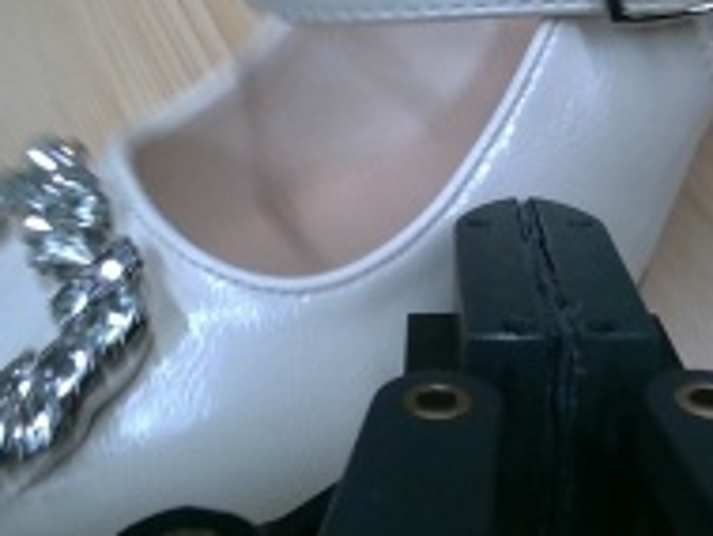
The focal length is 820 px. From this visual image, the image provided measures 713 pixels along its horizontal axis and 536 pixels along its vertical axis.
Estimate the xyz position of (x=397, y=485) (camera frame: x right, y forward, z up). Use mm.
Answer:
(3, 63, -16)

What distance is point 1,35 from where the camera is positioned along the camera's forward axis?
21.6cm

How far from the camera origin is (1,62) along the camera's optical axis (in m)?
0.21

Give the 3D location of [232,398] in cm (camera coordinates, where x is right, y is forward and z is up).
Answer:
(-1.6, 11.2, -1.7)

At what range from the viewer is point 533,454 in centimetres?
7.9

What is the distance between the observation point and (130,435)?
11.1cm

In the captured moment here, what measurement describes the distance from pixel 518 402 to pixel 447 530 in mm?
23

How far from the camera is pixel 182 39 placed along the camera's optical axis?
206 millimetres

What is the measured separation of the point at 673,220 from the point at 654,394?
100mm

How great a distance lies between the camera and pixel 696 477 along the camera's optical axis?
6.0cm

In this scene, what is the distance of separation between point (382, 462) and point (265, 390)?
4.9 cm

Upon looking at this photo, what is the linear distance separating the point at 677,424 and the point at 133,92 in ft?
0.54

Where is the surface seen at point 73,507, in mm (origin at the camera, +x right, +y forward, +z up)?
(-36, 111, -30)

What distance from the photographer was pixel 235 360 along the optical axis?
0.371 feet

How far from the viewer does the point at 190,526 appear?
63 mm

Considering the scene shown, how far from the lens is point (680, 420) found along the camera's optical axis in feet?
0.22
